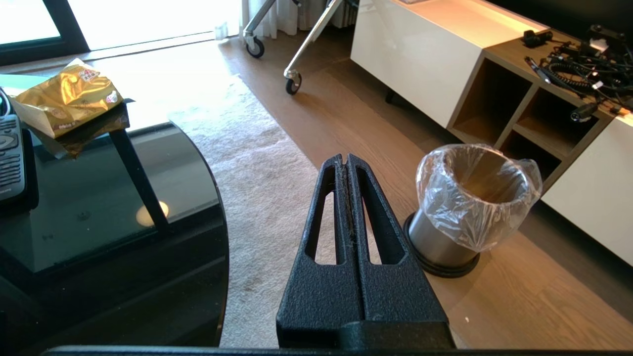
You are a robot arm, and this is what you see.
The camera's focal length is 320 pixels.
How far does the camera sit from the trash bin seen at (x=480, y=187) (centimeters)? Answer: It's roughly 84.0 cm from the lens.
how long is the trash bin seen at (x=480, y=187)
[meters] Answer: 0.363 m, roughly.
